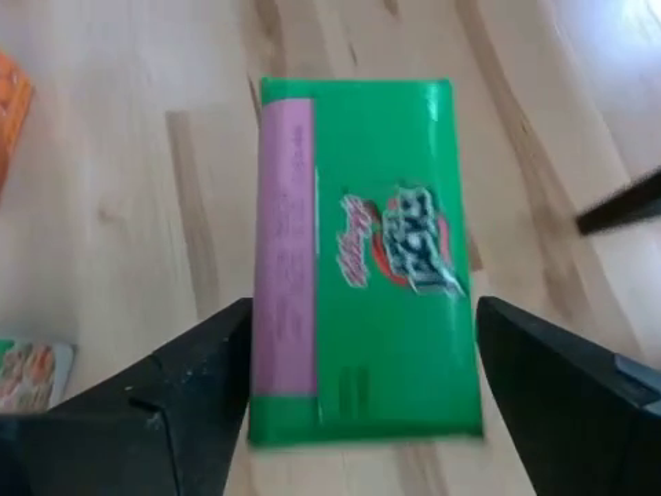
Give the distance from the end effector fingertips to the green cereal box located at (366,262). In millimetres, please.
32 mm
